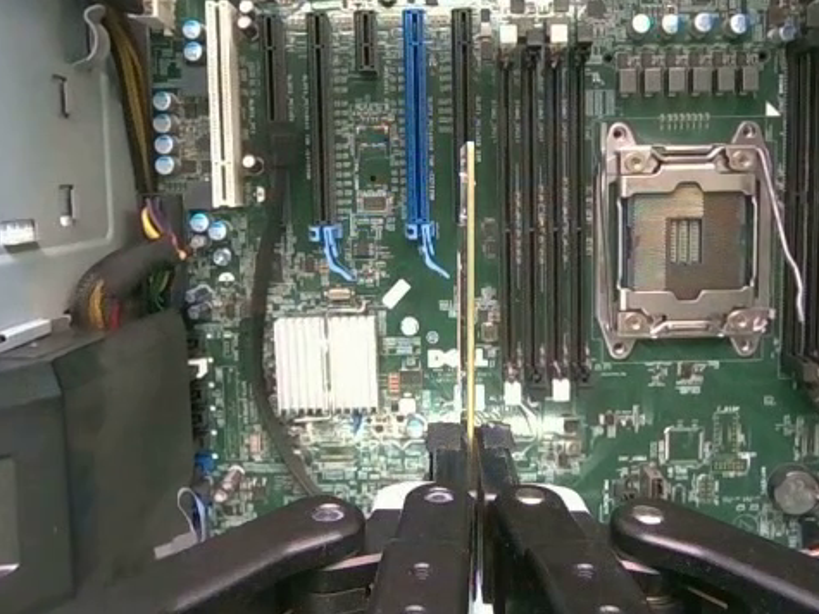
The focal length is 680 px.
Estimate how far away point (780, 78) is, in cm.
29.2
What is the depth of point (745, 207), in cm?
29.4
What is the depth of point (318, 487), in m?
0.305
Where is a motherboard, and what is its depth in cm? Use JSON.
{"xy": [654, 76], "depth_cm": 28.9}
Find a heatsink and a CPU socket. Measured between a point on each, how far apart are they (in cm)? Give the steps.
Heatsink: at (328, 356), depth ~ 29.8 cm
CPU socket: at (680, 209), depth ~ 29.4 cm
Offset in the image plane ~ 16.6 cm
Depth offset = 29.8 - 29.4 = 0.4 cm
Straight-line distance = sqrt(offset in the image plane**2 + depth offset**2) = sqrt(16.6**2 + 0.4**2) = 16.6 cm
